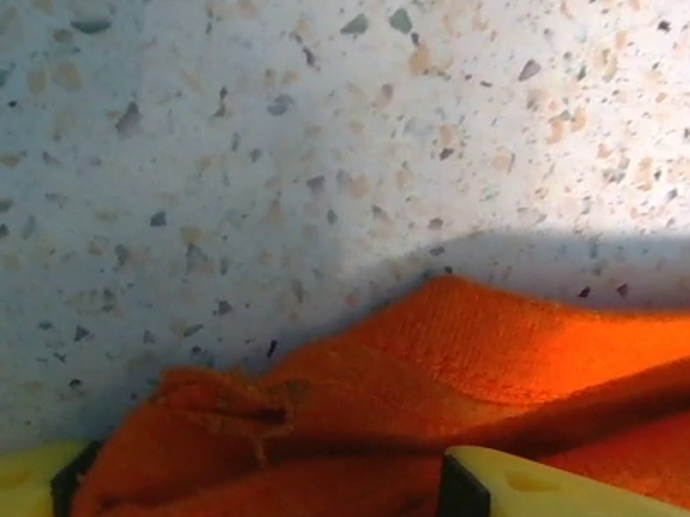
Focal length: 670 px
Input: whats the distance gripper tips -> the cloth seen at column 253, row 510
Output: 0.9 centimetres
